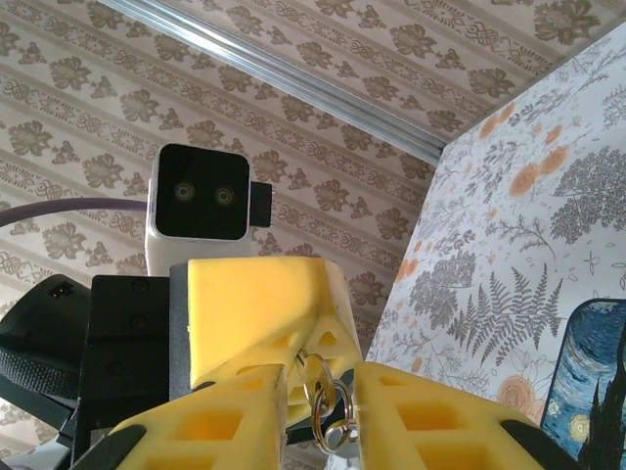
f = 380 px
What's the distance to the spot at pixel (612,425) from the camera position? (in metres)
About 0.15 m from the camera.

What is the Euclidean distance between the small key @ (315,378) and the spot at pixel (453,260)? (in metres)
Just about 0.44 m.

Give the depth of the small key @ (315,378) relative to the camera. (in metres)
Looks like 0.10 m.

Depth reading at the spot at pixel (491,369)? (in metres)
I'd estimate 0.34 m.

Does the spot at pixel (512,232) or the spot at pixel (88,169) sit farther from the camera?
The spot at pixel (88,169) is further.

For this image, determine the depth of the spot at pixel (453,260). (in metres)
Roughly 0.50 m from the viewpoint.

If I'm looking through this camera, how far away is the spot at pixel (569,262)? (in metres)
I'd estimate 0.31 m.

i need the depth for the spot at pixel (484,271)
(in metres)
Around 0.42 m.

